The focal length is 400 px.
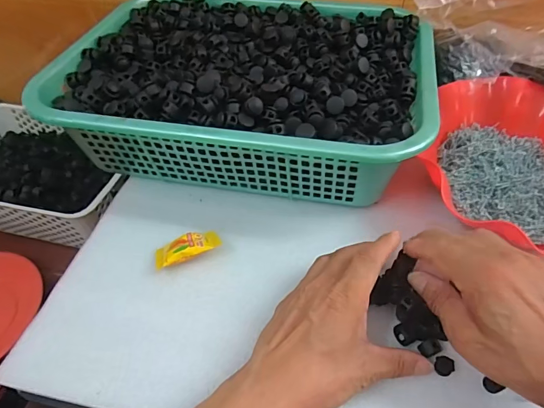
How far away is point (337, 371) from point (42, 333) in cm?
24.3

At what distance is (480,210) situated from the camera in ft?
1.210

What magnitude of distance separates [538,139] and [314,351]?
1.166 feet

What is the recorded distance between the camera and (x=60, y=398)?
30.4 cm

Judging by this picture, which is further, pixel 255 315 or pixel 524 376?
pixel 255 315

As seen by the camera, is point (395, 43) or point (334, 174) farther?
point (395, 43)

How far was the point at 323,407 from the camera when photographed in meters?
0.255

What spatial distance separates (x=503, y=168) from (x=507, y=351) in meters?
0.227

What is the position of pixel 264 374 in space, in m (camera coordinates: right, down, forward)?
(-0.005, 0.112, 0.260)

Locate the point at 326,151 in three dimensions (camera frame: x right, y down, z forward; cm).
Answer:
(4.6, -4.4, 33.3)

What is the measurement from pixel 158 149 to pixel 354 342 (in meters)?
0.253

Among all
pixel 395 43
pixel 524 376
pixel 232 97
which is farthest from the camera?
pixel 395 43

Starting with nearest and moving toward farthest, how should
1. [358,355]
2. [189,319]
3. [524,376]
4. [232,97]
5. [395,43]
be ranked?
1. [524,376]
2. [358,355]
3. [189,319]
4. [232,97]
5. [395,43]

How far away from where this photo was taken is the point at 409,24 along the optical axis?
0.465m

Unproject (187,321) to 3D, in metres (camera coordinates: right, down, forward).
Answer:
(-0.070, 0.098, 0.335)

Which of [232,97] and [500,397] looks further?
[232,97]

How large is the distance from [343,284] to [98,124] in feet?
0.847

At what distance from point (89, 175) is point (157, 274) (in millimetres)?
371

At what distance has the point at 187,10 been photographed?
521 millimetres

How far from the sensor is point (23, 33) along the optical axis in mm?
733

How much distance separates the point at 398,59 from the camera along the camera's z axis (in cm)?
43.5

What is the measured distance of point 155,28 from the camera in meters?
0.499

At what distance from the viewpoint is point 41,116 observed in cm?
37.1
